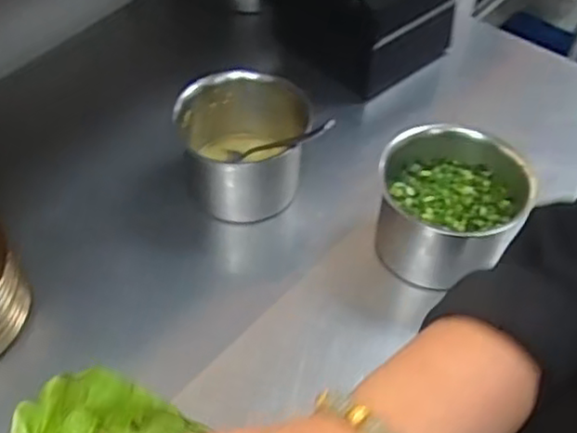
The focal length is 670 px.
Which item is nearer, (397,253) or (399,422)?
(399,422)

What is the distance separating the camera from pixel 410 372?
0.28 metres

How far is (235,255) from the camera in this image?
0.70 metres

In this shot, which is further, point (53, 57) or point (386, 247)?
point (53, 57)

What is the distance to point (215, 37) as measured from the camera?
97.2 centimetres

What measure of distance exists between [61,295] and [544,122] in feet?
1.89

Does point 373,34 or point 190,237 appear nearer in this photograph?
point 190,237

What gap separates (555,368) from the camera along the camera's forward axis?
0.29m

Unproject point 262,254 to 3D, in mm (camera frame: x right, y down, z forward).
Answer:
(-28, 41, 701)

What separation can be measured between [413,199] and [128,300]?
0.29m

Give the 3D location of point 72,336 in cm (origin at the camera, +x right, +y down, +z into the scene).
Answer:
(-20.0, 11.1, 59.8)

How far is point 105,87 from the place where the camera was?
0.96m

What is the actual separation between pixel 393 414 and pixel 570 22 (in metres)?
1.88

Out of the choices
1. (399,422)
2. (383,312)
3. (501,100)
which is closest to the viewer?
(399,422)

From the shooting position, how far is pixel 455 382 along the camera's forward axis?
0.904 feet

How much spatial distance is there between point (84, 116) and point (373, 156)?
1.408ft

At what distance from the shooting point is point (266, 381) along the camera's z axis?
0.59 m

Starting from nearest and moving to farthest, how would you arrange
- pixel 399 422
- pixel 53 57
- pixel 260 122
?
1. pixel 399 422
2. pixel 260 122
3. pixel 53 57

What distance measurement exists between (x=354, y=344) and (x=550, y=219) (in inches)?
12.94

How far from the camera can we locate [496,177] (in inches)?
26.69

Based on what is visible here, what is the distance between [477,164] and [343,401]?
17.78 inches

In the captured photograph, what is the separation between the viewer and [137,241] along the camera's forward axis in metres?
0.68

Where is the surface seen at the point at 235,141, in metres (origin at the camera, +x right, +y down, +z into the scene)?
(-0.061, -0.083, 0.771)
